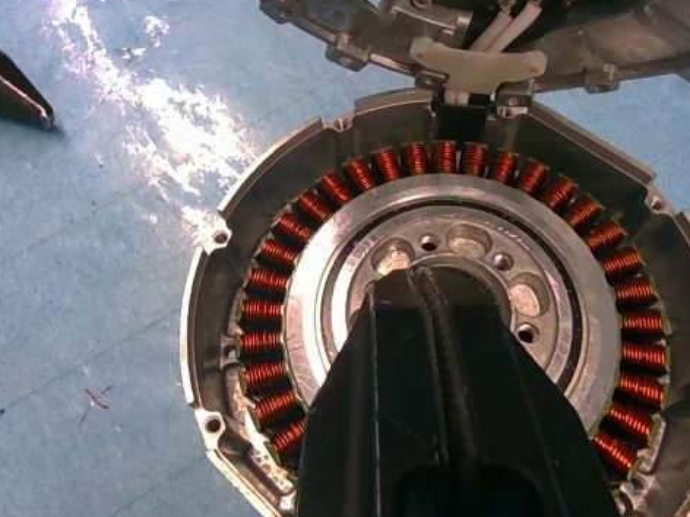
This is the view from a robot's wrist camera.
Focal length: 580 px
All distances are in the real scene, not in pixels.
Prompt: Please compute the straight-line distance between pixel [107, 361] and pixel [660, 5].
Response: 5.3 inches.

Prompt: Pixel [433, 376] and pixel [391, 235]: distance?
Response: 2.1 inches.

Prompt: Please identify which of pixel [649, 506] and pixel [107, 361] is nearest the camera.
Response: Pixel [649, 506].

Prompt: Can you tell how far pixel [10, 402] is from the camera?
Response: 5.5 inches.

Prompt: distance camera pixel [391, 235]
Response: 4.7 inches.

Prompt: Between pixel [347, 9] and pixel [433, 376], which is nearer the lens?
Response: Pixel [433, 376].

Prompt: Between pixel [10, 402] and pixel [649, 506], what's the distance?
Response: 5.4 inches.

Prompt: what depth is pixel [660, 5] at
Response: 3.4 inches.

